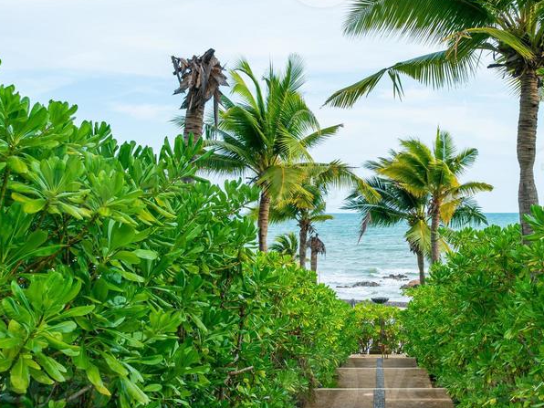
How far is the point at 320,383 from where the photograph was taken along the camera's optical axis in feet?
34.4

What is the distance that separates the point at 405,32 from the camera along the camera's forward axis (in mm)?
12117

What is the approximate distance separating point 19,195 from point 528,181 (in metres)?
10.2

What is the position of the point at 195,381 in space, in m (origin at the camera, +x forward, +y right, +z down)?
(3.28, -0.35, 0.88)

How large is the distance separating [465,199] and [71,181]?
28723 mm

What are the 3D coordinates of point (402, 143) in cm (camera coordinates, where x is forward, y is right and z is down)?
(2463, 523, -238)

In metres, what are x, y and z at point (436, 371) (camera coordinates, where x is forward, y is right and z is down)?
(10.87, 2.92, 2.94)

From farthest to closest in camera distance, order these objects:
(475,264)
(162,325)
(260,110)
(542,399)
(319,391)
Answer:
(260,110)
(319,391)
(475,264)
(542,399)
(162,325)

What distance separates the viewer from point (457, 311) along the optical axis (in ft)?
25.3

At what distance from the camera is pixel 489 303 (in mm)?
6531

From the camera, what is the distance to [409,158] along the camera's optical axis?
2490 centimetres

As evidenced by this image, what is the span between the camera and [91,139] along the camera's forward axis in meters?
2.59

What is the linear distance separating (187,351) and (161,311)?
0.41 metres

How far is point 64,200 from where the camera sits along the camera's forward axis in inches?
76.7

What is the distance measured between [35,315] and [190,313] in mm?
1254

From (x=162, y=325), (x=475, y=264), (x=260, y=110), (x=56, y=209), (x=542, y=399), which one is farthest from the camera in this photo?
(x=260, y=110)

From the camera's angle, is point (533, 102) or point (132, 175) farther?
point (533, 102)

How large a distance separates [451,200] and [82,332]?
2581 centimetres

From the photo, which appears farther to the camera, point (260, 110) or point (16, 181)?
point (260, 110)

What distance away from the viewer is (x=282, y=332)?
6.30m

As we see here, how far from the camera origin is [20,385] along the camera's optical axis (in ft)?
5.31

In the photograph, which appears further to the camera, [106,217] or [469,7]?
[469,7]

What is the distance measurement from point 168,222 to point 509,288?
4.20m
